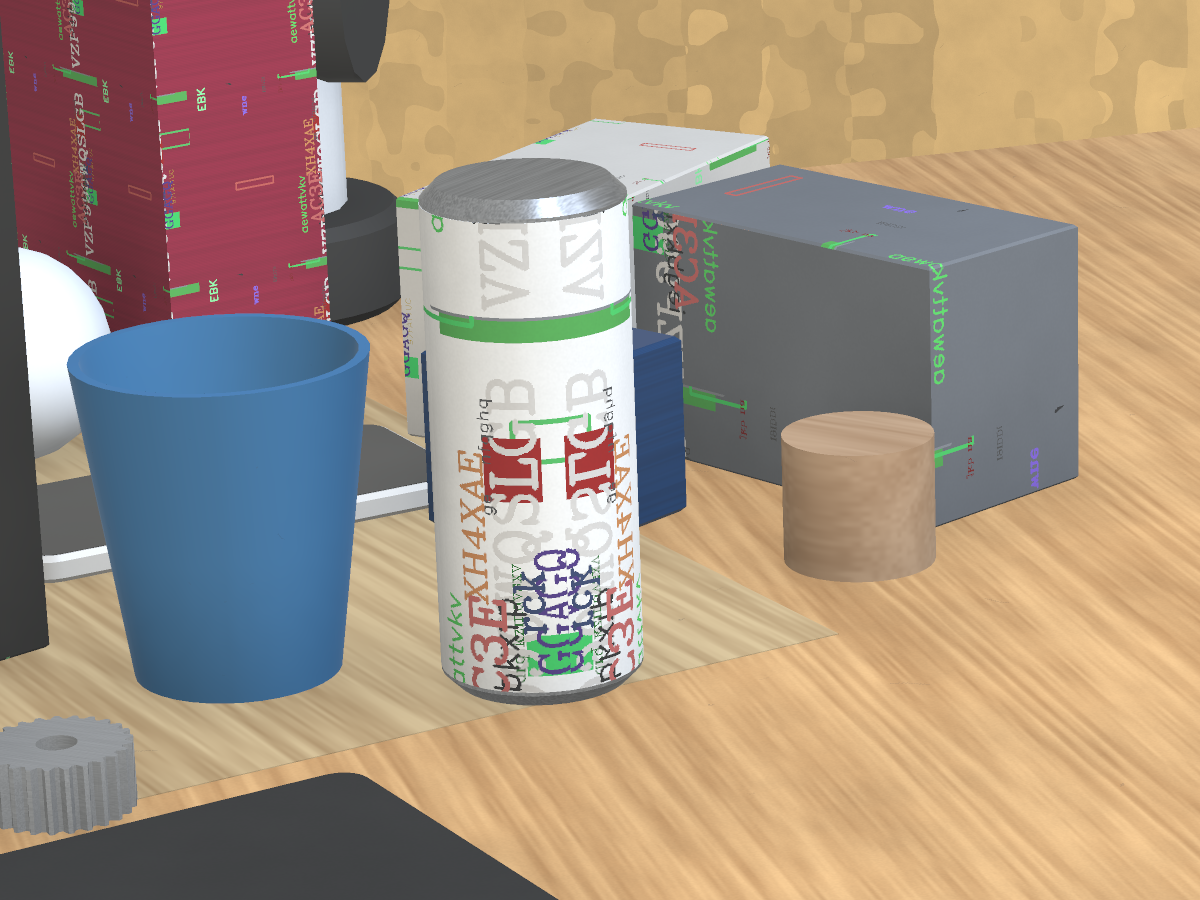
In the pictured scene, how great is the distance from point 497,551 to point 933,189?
0.563 m

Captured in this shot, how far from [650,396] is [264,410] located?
0.593 feet

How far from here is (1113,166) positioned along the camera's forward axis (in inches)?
64.85

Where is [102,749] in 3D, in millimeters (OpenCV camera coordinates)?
(-121, 73, 1044)

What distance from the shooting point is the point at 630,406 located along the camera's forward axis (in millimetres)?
1101

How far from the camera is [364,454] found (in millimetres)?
1296

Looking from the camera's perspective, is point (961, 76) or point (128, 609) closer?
point (128, 609)

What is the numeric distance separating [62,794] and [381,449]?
285mm

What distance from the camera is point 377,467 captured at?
1283 mm

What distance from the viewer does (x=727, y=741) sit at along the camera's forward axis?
1081 millimetres

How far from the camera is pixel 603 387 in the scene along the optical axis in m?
1.088

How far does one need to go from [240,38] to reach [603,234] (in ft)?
0.867

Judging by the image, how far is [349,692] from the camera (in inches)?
44.23

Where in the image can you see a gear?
(65, 775)

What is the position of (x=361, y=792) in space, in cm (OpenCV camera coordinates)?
(-5.7, 8.1, 102.4)

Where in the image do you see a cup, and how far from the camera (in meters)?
(227, 496), 1.094 meters

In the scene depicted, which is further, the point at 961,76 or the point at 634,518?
the point at 961,76

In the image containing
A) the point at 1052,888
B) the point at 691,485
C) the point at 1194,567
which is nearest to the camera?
the point at 1052,888

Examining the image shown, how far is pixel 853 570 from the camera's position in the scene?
1.193 meters
